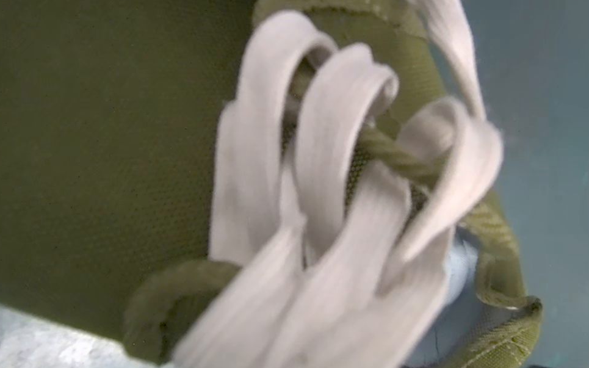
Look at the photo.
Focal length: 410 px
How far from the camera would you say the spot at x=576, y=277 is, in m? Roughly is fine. 0.29 metres
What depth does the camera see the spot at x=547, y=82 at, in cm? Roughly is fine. 21 centimetres
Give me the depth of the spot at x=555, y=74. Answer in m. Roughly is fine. 0.21 metres
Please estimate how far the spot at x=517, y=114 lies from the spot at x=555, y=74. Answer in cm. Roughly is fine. 4 centimetres
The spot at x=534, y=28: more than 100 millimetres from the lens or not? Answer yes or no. yes
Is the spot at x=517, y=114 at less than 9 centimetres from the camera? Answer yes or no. no
